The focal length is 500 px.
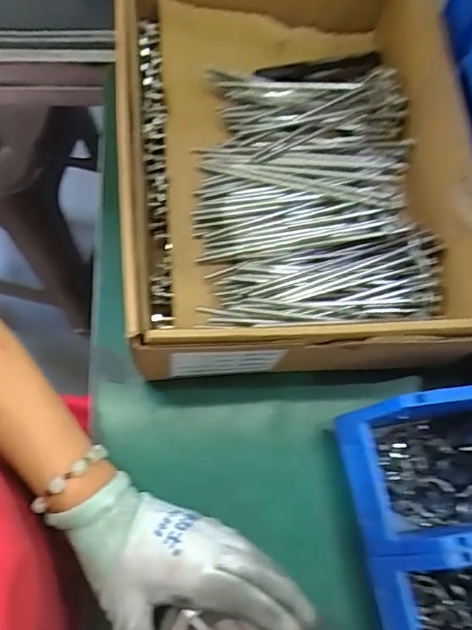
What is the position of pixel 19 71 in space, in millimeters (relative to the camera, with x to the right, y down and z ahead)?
(-232, -254, 557)

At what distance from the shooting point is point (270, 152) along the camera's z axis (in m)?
0.457

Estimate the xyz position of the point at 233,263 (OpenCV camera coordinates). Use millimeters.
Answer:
(-3, -39, 413)

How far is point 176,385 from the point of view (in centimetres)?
42.0

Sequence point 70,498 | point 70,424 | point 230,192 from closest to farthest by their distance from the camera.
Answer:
point 70,498, point 70,424, point 230,192

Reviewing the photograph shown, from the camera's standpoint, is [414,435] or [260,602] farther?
[414,435]

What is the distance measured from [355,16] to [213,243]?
0.313 m

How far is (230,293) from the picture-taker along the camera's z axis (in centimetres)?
40.0

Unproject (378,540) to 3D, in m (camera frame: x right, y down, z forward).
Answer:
(0.103, 0.164, 0.355)

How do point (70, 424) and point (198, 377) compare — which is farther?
point (198, 377)

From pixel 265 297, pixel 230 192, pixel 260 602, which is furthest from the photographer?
pixel 230 192

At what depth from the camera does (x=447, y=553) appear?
32.2 cm

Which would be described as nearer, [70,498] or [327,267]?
[70,498]

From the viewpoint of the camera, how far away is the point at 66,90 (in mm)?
579

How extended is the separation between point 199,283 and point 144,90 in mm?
200

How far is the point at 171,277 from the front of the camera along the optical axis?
0.413 meters

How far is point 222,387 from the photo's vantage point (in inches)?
16.76

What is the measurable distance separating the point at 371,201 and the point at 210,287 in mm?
153

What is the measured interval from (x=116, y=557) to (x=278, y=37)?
49.7 centimetres

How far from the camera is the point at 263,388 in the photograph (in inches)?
16.88

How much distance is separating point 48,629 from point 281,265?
306 millimetres

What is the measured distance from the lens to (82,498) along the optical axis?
1.019 feet

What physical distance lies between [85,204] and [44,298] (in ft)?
1.077
